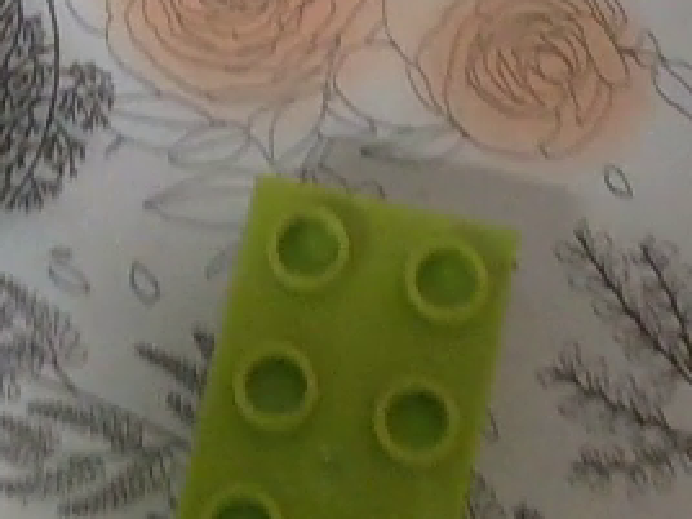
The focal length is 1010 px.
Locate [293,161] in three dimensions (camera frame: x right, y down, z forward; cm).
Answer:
(-0.7, -1.4, 13.8)

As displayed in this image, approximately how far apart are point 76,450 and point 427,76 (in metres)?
0.070

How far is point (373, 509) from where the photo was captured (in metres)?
0.115

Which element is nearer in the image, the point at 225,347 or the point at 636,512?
the point at 225,347

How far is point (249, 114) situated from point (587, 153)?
47 millimetres

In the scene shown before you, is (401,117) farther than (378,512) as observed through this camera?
Yes

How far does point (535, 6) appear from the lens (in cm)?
14.3

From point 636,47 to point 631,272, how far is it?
3.1 centimetres

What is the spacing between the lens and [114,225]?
13.6cm

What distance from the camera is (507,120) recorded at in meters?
0.141

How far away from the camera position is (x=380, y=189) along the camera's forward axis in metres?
0.139

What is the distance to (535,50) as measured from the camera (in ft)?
0.466

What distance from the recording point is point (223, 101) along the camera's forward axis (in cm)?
13.9

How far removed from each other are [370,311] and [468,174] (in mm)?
32

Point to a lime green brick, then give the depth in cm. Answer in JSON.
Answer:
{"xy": [334, 478], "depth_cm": 11.5}

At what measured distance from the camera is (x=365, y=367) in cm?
11.6

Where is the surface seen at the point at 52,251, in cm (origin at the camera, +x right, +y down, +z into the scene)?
(-4.0, -0.1, 13.5)
